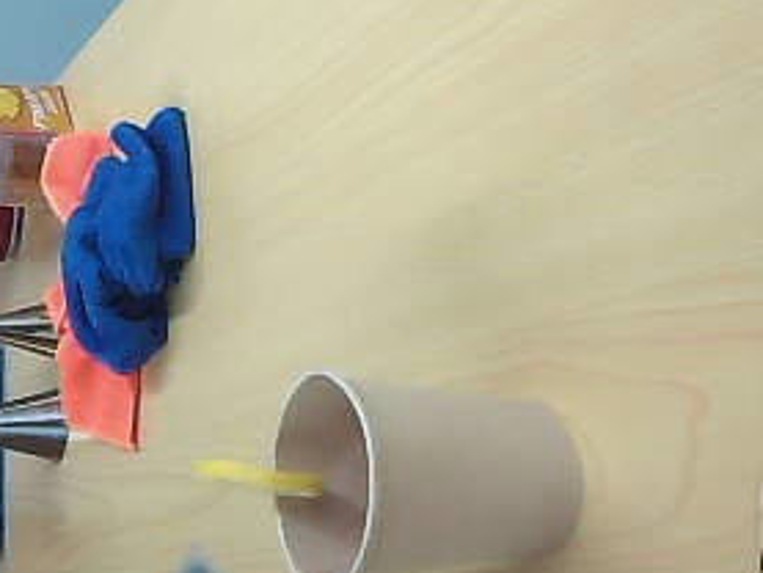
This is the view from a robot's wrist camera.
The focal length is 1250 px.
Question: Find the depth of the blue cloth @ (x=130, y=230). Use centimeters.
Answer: Estimated at 79.2 centimeters.

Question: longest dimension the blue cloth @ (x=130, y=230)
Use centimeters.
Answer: My estimate is 17.3 centimeters.

